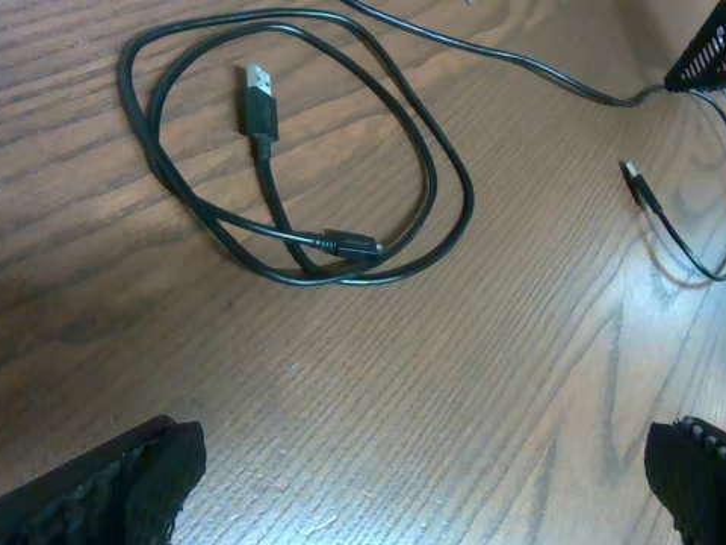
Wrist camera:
Measured from the fingertips, the flat plug at (256, 100) is 17.9 cm away.
